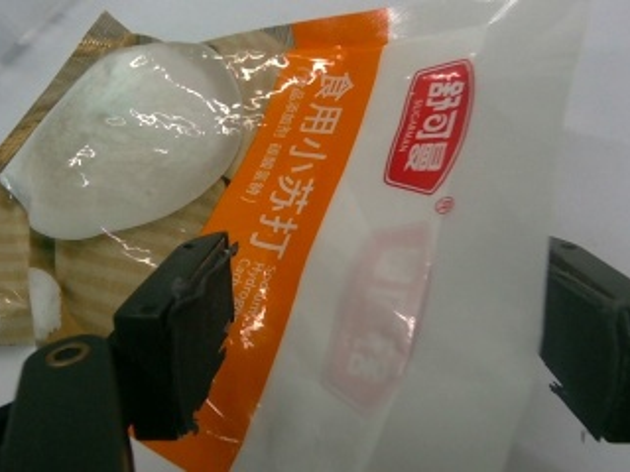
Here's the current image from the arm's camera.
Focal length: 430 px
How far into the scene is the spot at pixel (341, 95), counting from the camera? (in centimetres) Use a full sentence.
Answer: The estimated depth of the spot at pixel (341, 95) from the camera is 14.3 centimetres.
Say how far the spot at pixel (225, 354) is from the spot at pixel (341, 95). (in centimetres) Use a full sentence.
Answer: The estimated distance from the spot at pixel (341, 95) to the spot at pixel (225, 354) is 9.0 centimetres.
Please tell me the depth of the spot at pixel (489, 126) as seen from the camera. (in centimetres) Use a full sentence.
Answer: In this image, the depth of the spot at pixel (489, 126) is roughly 10.8 centimetres.
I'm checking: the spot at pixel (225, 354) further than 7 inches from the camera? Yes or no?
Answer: no
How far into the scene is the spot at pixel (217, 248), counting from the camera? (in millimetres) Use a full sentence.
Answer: The range from the camera to the spot at pixel (217, 248) is 93 millimetres.
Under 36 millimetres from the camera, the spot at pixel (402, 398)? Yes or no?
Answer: no
